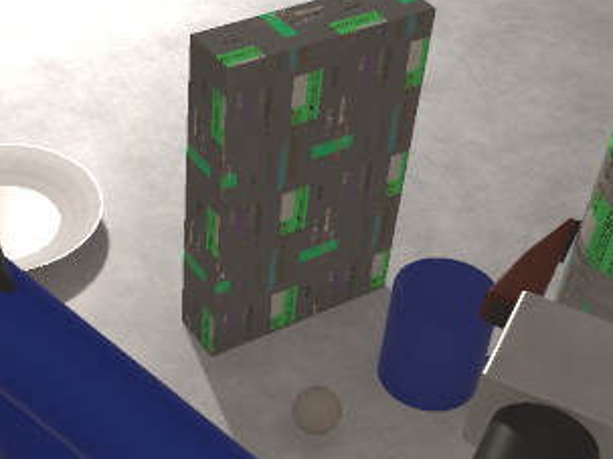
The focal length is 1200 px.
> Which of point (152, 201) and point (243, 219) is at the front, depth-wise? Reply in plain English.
Point (243, 219).
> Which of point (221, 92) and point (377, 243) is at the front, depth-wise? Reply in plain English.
Point (221, 92).
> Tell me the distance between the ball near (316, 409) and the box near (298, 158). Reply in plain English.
About 7.7 inches apart.
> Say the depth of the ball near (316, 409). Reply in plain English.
It's roughly 36.8 inches from the lens.
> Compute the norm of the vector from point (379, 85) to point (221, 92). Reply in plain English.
Just about 5.7 inches.
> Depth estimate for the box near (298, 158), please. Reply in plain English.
Estimated at 36.7 inches.
